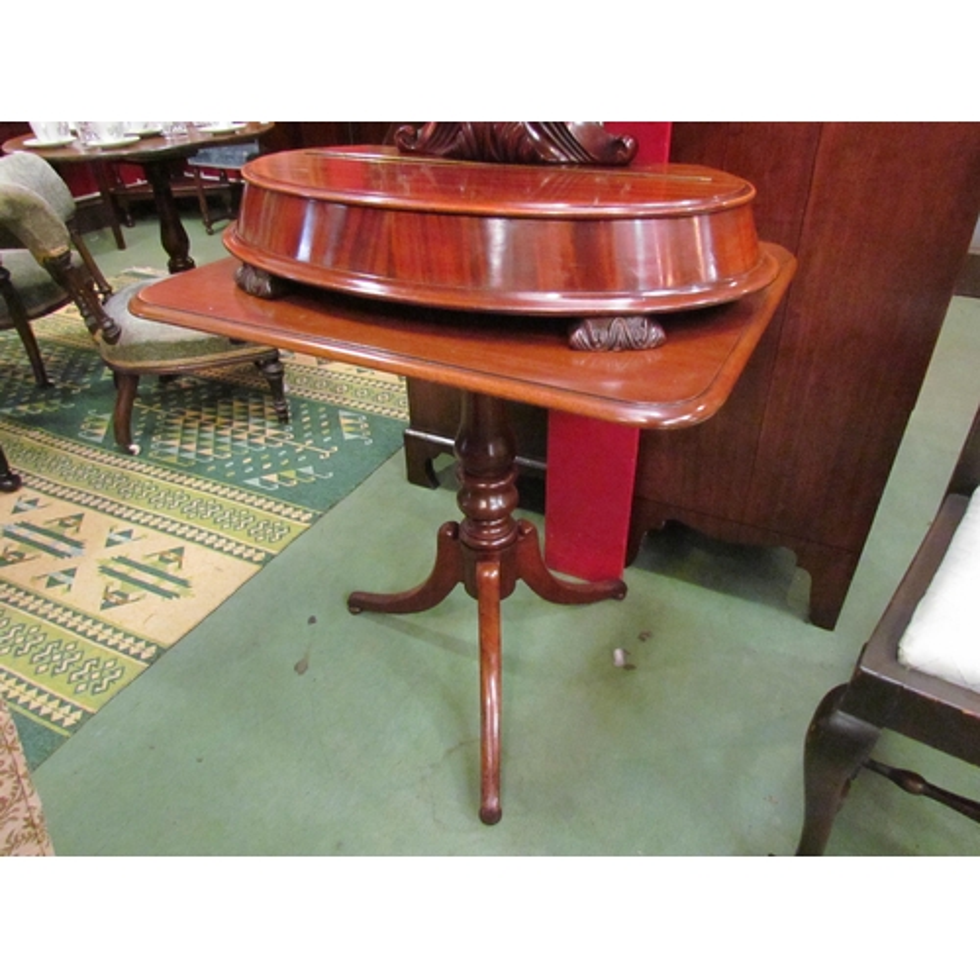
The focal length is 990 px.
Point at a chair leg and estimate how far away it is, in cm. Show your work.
Pixel: (830, 767)
Endpoints: (810, 855), (845, 686)
Apparent size = sqrt((845 - 810)**2 + (855 - 686)**2) = 173 px
Actual size ~ 18.7 cm
Distance from the camera = focal length * actual size / apparent size = 990 * 18.7 / 173 = 107.0 cm
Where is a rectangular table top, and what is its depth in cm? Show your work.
Pixel: (490, 345)
Endpoints: (138, 310), (737, 369)
Apparent size = sqrt((737 - 138)**2 + (369 - 310)**2) = 602 px
Actual size ~ 57.4 cm
Distance from the camera = focal length * actual size / apparent size = 990 * 57.4 / 602 = 94.4 cm
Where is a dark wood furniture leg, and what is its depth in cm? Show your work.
Pixel: (489, 565)
Endpoints: (485, 396), (489, 820)
Apparent size = sqrt((489 - 485)**2 + (820 - 396)**2) = 424 px
Actual size ~ 59.7 cm
Distance from the camera = focal length * actual size / apparent size = 990 * 59.7 / 424 = 139.4 cm
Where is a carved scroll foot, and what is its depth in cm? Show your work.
Pixel: (616, 334)
Endpoints: (569, 336), (665, 332)
Apparent size = sqrt((665 - 569)**2 + (336 - 332)**2) = 96 px
Actual size ~ 8.9 cm
Distance from the camera = focal length * actual size / apparent size = 990 * 8.9 / 96 = 91.8 cm
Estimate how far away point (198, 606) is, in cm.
167.3
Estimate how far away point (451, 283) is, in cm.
93.4
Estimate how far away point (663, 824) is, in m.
1.303
